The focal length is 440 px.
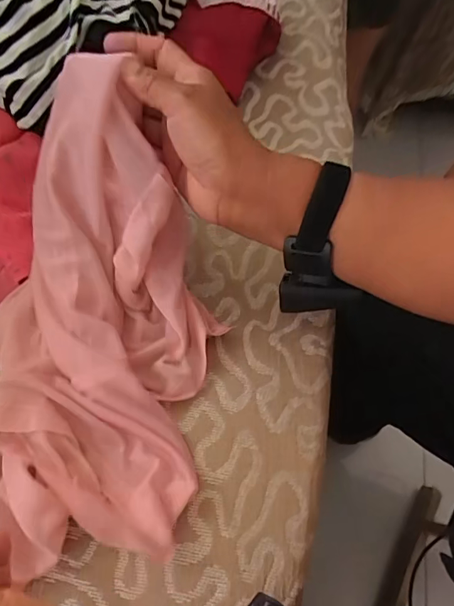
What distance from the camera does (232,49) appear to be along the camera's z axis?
0.604m

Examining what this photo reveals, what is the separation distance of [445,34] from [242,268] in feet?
2.746

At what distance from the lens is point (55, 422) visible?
31.3cm

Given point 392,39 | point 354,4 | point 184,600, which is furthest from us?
point 392,39

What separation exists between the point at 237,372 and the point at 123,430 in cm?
11.4

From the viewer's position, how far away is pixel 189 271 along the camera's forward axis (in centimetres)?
44.1

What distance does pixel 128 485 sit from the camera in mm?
311

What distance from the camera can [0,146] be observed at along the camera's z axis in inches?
18.73

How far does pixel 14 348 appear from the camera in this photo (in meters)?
0.342

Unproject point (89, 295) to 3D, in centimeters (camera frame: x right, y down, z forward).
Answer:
(-11.3, -0.1, 36.0)

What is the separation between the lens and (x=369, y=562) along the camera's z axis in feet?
2.204

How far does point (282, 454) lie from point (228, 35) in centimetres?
48.9

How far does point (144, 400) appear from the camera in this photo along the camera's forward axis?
0.337 metres

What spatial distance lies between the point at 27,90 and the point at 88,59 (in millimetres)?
114

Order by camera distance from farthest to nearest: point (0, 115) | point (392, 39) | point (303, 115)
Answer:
point (392, 39)
point (303, 115)
point (0, 115)

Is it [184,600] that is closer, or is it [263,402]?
[184,600]

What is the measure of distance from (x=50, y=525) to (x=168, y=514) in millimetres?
83

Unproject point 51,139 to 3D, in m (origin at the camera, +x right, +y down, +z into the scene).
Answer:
(-0.129, -0.110, 0.348)

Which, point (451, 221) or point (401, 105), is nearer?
point (451, 221)

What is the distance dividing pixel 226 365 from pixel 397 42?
90.1cm

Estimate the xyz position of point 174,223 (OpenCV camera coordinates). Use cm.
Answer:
(-4.3, -5.5, 36.4)

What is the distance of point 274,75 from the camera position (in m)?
0.627

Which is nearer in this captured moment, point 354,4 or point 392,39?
point 354,4
